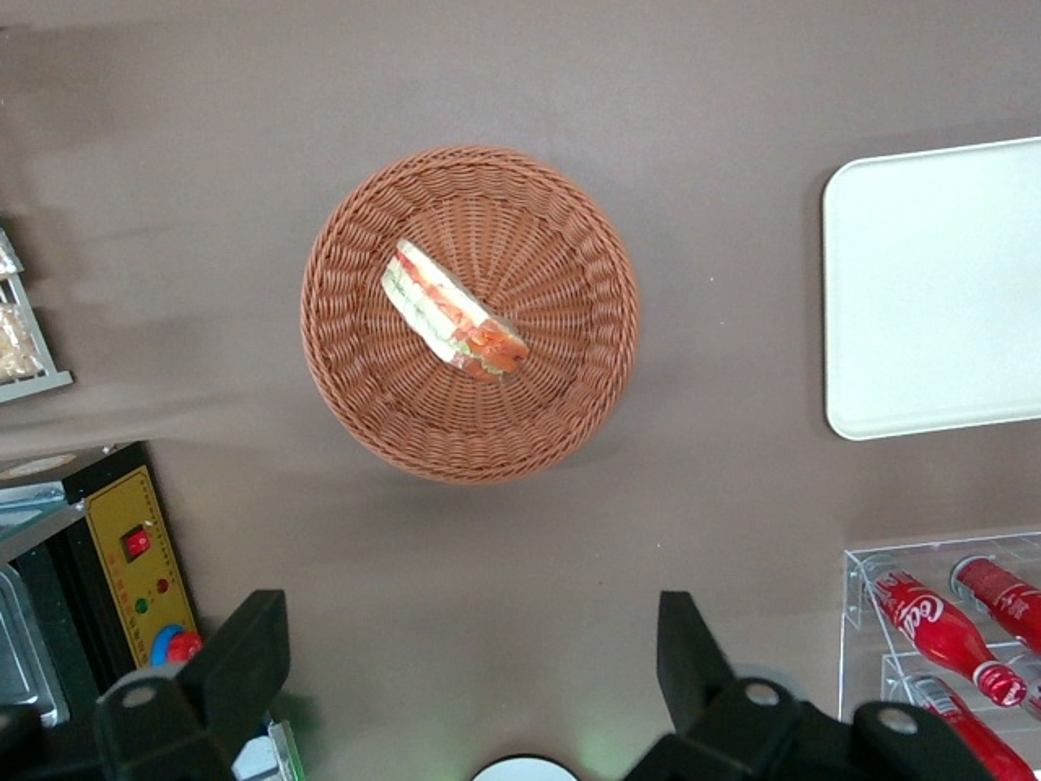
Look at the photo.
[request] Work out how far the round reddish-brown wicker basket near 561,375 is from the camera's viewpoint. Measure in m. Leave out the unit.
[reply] 0.603
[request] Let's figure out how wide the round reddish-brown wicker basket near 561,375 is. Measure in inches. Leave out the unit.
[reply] 11.4
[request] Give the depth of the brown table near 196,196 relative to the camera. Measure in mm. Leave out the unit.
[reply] 578
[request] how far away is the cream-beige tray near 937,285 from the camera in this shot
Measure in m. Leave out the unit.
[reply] 0.597
